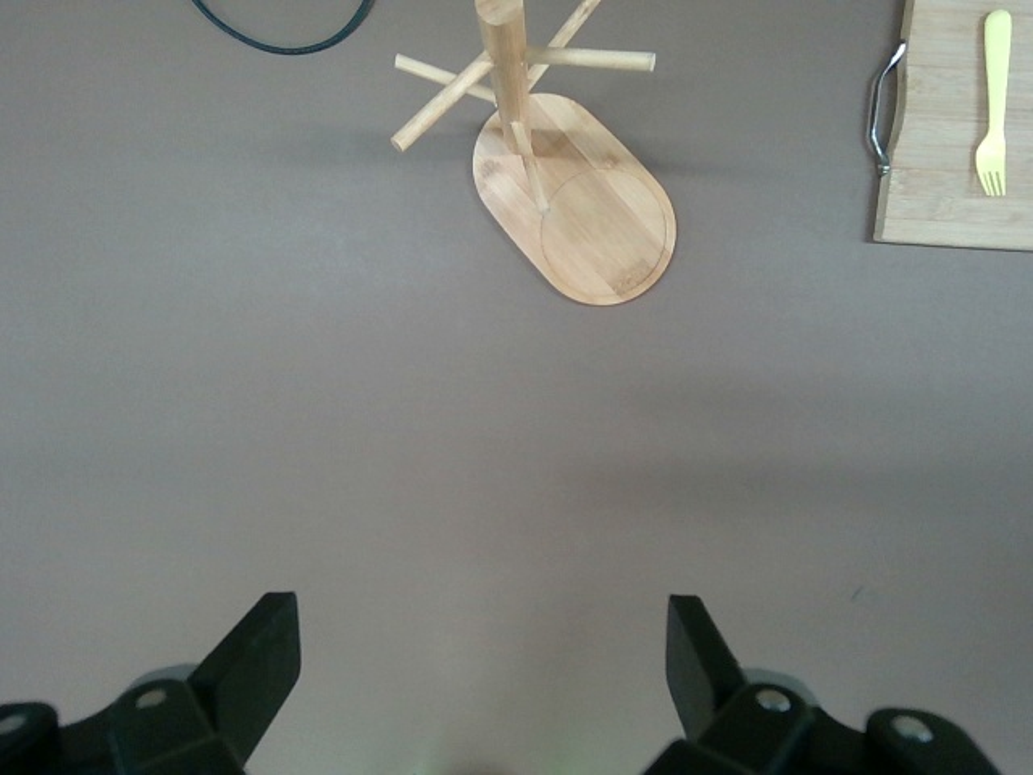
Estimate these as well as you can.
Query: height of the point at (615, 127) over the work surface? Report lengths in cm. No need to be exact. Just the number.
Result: 0
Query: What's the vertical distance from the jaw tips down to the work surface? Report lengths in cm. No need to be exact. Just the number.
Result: 47
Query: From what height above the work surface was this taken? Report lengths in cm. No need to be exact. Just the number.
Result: 62
